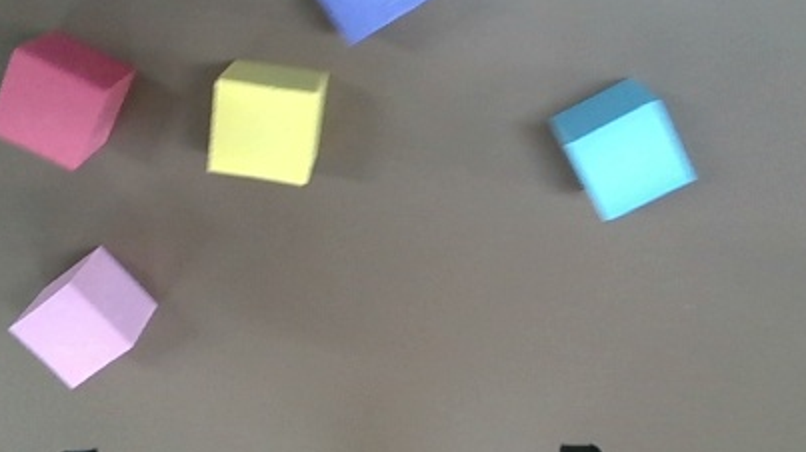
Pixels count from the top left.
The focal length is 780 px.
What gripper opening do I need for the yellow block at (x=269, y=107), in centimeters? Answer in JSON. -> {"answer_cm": 6.6}
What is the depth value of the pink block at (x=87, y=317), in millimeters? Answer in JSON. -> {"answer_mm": 521}
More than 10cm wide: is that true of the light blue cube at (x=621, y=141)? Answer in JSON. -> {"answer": false}
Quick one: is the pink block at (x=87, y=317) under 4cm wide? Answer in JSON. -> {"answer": false}
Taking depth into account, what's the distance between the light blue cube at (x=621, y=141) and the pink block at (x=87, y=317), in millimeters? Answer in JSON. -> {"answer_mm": 368}
